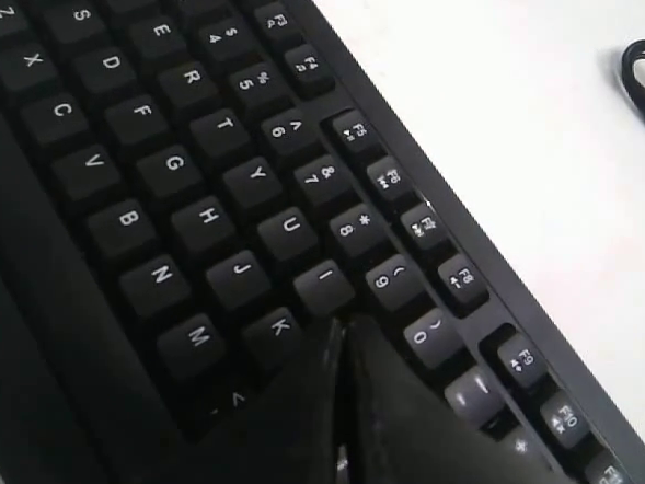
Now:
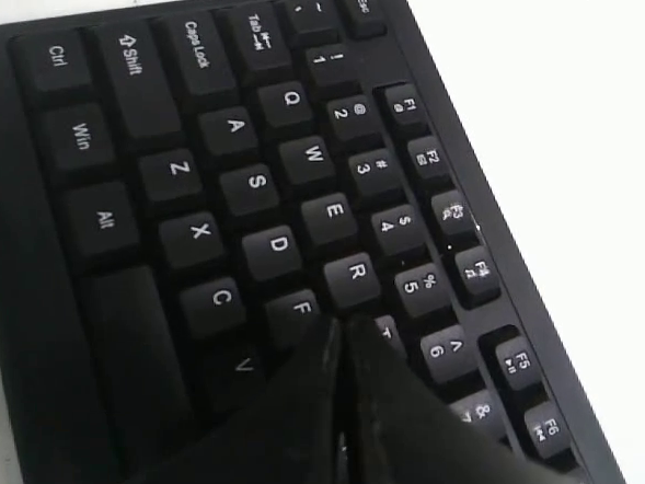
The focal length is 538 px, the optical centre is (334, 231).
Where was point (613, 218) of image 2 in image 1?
[451, 32]
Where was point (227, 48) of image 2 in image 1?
out of view
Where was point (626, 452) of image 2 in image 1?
[490, 216]
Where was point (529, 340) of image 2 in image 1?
[366, 115]
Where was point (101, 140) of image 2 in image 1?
out of view
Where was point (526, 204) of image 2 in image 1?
[365, 29]
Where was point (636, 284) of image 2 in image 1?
[480, 82]
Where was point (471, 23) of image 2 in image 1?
out of view
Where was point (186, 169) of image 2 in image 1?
[12, 11]
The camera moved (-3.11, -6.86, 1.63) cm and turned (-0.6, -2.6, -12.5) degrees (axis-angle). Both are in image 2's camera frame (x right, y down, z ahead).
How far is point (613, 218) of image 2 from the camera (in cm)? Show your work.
Match in image 1: (451, 32)
Lens distortion: small
With the camera's turn undone = (451, 32) rotated by (0.6, 2.6, 12.5) degrees = (519, 56)
Shift in y = 56 − 218 = -162 px
Pixels from centre = 56 − 231 = -175 px
Depth = (focal length × move down − pixels from centre × move ahead) ÷ shift = (538 × (-6.86) − (-175) × 1.63) ÷ (-162) = (-3690.68 − (-285.25)) ÷ (-162) = -3405.43 ÷ (-162) = 21.0 cm
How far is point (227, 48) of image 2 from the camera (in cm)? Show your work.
Match in image 1: out of view, so can't triangulate
Depth by eye ≈ 16.5 cm
